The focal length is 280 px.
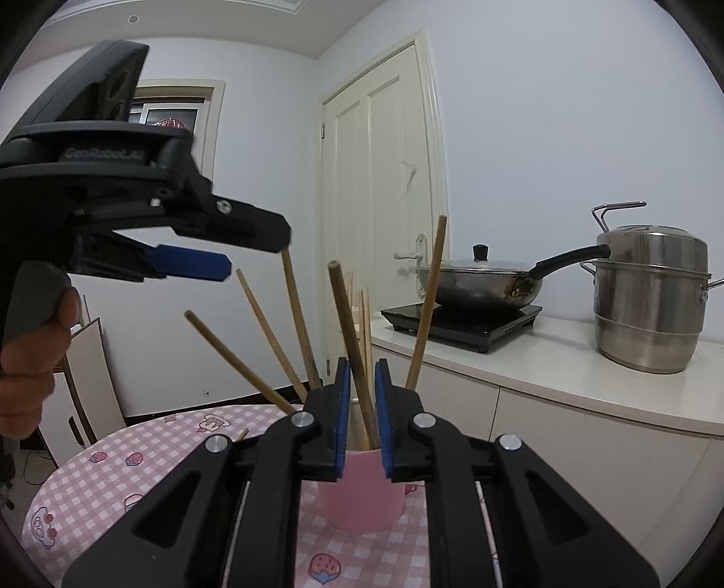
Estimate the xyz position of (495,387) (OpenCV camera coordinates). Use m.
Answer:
(0.203, 0.138, 0.370)

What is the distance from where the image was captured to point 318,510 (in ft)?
0.690

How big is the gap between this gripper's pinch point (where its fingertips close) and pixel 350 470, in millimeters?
95

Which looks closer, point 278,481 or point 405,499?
point 278,481

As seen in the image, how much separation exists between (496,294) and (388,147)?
0.956m

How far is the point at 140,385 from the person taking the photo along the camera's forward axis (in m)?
1.169

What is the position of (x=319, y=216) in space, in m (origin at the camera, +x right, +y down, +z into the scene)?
(-0.250, -0.493, 1.684)

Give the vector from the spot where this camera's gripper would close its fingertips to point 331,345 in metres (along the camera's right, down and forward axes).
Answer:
(-0.182, 0.276, 1.602)

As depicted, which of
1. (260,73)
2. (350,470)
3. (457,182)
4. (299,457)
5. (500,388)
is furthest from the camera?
(260,73)

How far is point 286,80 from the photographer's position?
1.470m

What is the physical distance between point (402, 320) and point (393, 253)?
26.43 inches

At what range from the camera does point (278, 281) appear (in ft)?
5.364

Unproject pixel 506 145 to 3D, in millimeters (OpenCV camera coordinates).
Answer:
(482, -494, 735)

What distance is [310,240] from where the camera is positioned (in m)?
1.726

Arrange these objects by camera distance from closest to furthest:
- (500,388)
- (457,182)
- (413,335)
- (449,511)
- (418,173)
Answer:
(449,511), (500,388), (413,335), (457,182), (418,173)

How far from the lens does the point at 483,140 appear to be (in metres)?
0.796

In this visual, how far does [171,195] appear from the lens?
6.5 cm

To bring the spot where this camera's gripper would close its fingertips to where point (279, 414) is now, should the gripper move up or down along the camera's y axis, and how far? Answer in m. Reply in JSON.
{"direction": "down", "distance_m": 0.148}

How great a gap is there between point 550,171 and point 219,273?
0.887 meters

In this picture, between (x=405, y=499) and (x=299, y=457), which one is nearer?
(x=299, y=457)

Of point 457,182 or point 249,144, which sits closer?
point 457,182

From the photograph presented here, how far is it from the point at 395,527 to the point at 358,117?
1.628 m

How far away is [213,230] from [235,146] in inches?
66.36

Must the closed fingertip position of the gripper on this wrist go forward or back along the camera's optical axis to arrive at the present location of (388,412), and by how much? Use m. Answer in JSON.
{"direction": "back", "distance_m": 0.047}

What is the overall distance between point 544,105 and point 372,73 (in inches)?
38.80

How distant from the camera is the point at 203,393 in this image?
4.607 feet

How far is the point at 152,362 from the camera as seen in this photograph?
3.987ft
